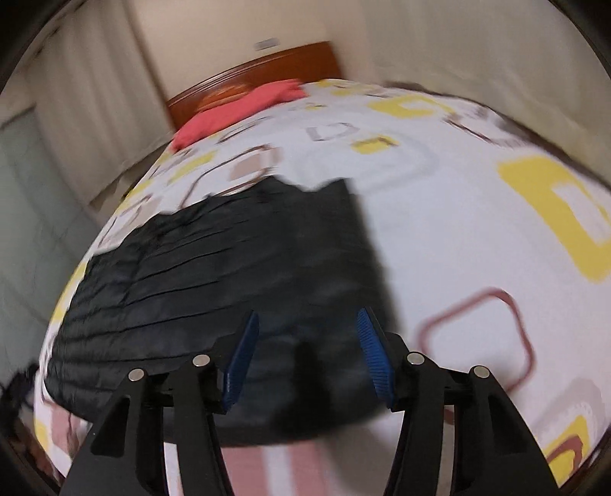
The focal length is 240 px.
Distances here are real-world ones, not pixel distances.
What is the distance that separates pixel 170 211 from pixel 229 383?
52.7 centimetres

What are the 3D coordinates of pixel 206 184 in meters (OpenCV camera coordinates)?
(-0.247, -0.173, 0.501)

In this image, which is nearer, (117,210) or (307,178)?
(307,178)

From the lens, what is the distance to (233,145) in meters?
0.69

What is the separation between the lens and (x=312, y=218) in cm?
23.7

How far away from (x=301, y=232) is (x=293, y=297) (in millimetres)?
74

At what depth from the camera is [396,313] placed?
180mm

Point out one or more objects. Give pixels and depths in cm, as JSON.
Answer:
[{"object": "garment", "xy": [305, 254], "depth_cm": 21.0}]

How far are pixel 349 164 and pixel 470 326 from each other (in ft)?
1.02

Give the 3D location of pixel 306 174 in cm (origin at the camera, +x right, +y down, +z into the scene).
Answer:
(-0.5, -14.1, 38.3)

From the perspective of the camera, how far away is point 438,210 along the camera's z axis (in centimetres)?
24.2

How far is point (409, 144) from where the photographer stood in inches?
14.54

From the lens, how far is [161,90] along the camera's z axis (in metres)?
1.18

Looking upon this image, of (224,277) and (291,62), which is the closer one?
(224,277)

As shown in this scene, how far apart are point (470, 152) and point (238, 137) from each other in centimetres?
76.1

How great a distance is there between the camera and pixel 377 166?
0.34 metres

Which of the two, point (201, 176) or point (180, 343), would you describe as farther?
point (201, 176)

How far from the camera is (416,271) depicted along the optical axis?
199mm
